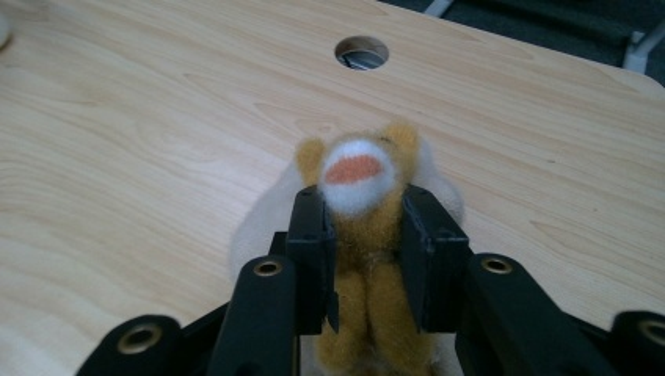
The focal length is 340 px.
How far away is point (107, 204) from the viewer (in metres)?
0.226

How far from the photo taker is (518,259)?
0.210m

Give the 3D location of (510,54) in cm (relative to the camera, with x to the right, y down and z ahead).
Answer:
(16.7, -12.5, 31.4)

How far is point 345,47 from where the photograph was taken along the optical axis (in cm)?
32.7

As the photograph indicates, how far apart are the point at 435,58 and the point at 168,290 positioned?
0.284m

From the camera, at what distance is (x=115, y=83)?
288 millimetres

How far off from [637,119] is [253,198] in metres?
0.311

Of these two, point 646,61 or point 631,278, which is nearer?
point 631,278

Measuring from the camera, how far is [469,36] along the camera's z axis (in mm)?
327

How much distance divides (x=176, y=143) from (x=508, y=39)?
0.315 m

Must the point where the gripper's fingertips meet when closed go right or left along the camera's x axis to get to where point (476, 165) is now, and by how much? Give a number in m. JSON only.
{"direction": "right", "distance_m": 0.097}

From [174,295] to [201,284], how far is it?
1.6cm

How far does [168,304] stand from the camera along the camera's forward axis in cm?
19.3

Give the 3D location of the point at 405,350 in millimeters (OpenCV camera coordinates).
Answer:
(18, 38, 80)

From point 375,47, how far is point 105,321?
30.2 cm

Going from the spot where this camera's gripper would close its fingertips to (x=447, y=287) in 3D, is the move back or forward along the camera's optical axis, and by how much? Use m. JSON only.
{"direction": "back", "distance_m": 0.042}

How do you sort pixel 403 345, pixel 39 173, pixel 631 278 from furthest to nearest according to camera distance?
pixel 39 173, pixel 631 278, pixel 403 345

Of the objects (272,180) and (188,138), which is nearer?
(272,180)

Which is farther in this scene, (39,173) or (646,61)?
(646,61)

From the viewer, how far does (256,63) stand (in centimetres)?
30.4

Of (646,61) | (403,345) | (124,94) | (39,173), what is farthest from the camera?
(646,61)

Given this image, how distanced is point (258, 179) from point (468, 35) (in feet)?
0.819

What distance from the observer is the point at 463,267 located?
69mm

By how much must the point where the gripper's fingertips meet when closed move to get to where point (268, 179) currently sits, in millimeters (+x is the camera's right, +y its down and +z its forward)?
(-52, -15, 126)

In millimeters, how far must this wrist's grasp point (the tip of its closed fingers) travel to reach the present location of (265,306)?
59

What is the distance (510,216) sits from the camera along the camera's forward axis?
22.6cm

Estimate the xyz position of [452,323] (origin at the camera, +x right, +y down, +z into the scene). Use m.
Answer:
(0.026, 0.029, 0.072)
